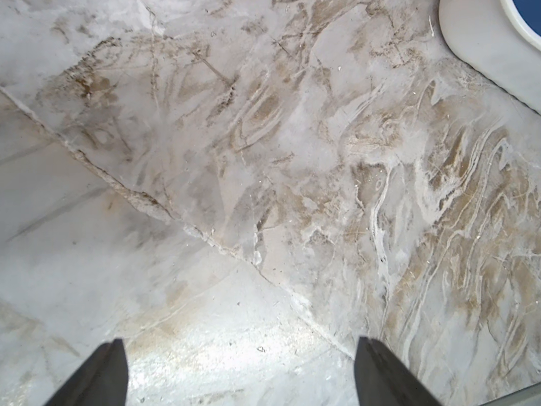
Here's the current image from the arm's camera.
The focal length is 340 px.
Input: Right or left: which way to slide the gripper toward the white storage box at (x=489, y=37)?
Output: right
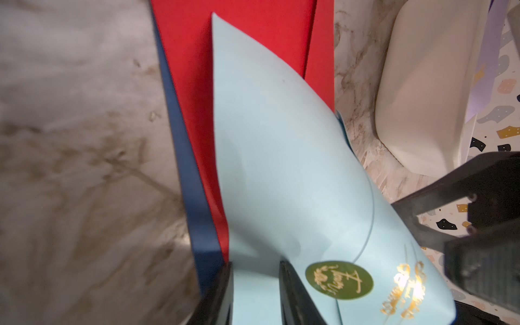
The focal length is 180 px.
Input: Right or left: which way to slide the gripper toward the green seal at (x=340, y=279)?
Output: right
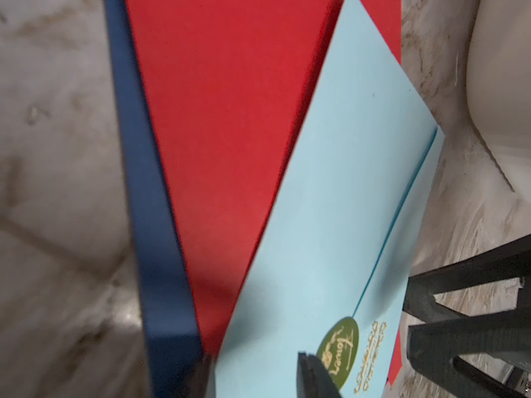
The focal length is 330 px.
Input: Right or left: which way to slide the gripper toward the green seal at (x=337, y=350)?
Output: right
